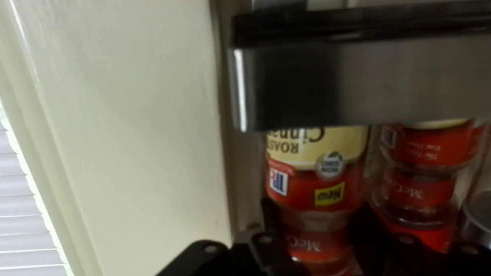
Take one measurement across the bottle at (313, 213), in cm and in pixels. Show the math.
Actual size ≈ 3.4 cm
Endpoints: (268, 211), (349, 215)
Size in pixels = √((349 - 268)² + (215 - 211)²) = 81 px
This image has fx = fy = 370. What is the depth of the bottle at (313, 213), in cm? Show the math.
Depth = focal length · actual size / size in pixels = 370 · 3.4 / 81 = 15.5 cm
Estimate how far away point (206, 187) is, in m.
0.200
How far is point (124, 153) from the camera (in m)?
0.188
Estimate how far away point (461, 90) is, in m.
0.109
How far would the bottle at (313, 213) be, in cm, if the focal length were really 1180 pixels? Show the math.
Depth = focal length · actual size / size in pixels = 1180 · 3.4 / 81 = 49.5 cm
